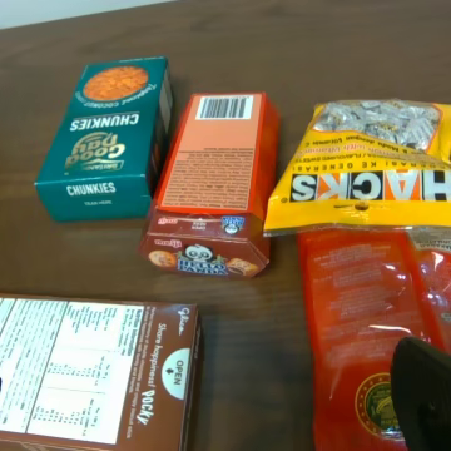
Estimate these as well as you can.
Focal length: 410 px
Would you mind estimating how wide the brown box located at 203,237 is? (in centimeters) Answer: I'd put it at 7.0 centimeters.
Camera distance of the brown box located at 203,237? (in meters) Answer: It's about 0.233 meters away.
